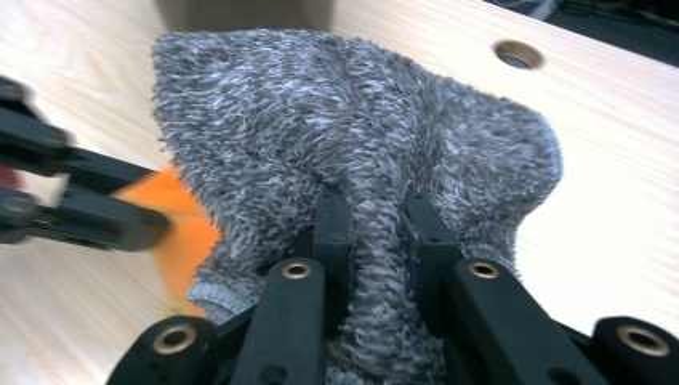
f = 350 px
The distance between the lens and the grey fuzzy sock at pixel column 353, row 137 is 10 centimetres.
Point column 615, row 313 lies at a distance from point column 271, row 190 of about 22 centimetres.
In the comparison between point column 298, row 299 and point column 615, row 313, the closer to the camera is point column 298, row 299.
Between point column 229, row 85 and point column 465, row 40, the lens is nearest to point column 229, row 85.
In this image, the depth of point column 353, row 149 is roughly 10 centimetres.
